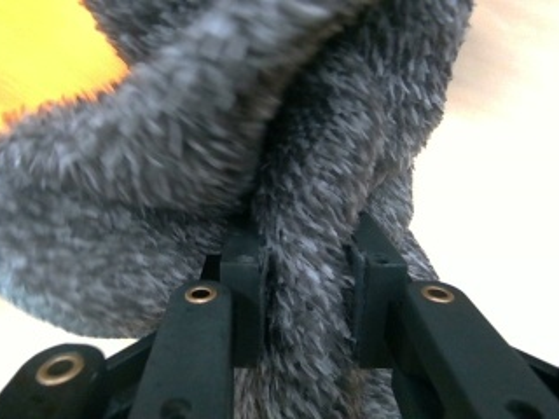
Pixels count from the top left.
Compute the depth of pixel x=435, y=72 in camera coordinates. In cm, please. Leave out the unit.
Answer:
8.7
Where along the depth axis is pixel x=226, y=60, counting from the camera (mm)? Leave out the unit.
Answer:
67
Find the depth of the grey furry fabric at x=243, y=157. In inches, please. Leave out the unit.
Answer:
3.2
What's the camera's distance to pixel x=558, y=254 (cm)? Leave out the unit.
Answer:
18.1
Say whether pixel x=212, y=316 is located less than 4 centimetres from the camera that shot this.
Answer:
No
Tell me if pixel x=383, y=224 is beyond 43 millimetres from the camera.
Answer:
Yes
